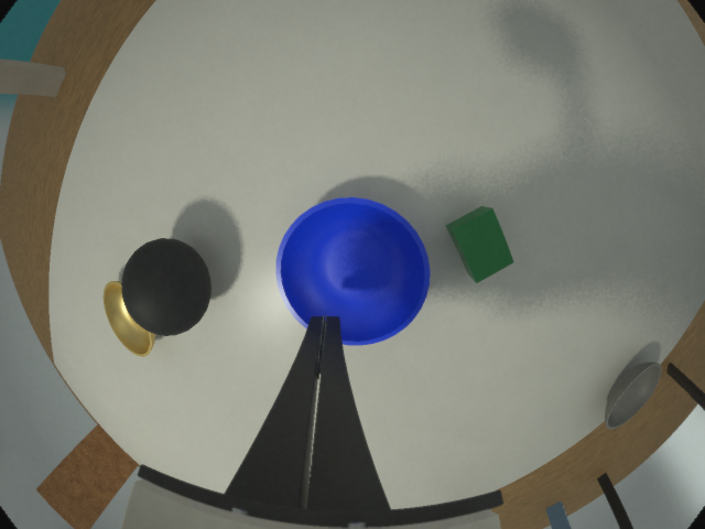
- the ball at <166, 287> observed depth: 12.5 centimeters.
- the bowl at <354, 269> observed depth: 16.1 centimeters.
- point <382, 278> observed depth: 16.1 centimeters.
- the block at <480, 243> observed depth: 13.4 centimeters.
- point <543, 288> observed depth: 15.3 centimeters.
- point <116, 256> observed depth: 19.3 centimeters.
